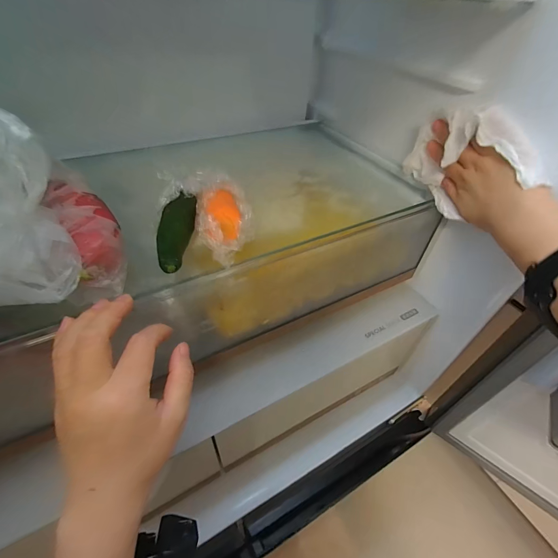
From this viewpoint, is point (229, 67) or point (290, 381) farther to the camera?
point (229, 67)

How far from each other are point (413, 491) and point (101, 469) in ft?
5.058

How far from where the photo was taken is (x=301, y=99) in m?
0.562

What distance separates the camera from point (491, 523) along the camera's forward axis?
117.5 centimetres

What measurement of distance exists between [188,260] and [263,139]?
1.025 ft

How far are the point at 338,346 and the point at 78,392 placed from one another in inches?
12.81

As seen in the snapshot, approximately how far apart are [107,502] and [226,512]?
33.5cm

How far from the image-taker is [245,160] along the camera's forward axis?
17.27 inches

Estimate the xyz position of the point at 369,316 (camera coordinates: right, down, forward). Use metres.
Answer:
(0.139, 0.058, 0.470)

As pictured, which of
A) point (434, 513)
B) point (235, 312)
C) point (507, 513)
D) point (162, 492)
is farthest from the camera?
point (434, 513)

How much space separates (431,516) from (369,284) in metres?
1.386

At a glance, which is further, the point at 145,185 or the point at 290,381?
the point at 290,381

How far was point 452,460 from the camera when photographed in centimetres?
129.9

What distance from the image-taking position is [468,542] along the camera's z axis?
1191 mm

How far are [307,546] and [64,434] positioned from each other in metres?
1.462

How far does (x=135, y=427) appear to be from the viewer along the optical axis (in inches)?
7.89

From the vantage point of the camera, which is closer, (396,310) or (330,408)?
(396,310)

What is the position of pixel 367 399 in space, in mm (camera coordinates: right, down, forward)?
(170, 232, 586)

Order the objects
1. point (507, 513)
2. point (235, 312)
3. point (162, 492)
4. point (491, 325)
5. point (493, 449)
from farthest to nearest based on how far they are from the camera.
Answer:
point (507, 513)
point (493, 449)
point (491, 325)
point (162, 492)
point (235, 312)

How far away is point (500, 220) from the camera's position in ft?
1.009

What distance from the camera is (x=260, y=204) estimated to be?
13.69 inches

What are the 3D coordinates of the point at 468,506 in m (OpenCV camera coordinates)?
(0.765, 0.918, 1.227)

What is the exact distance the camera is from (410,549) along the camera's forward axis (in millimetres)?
1246
